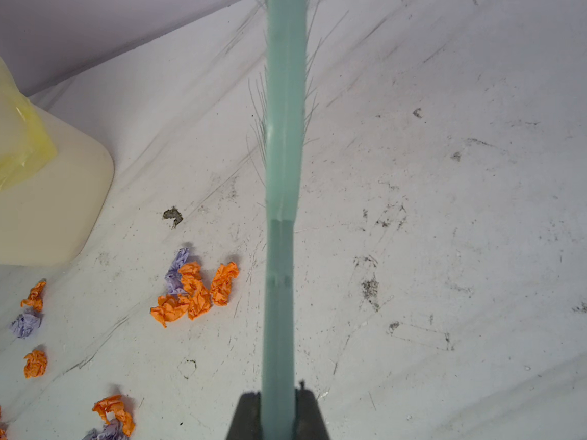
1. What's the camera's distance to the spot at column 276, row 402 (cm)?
approximately 8.3 centimeters
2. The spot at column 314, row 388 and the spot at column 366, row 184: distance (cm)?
approximately 19.0 centimeters
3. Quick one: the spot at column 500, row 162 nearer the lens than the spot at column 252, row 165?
yes
